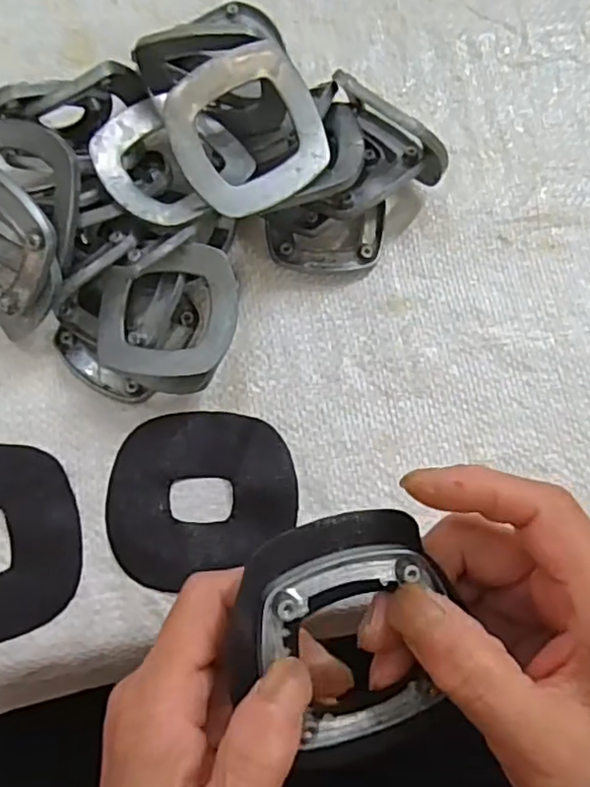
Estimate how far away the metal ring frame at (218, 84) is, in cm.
25.9
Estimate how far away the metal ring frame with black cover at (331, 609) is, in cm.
19.9
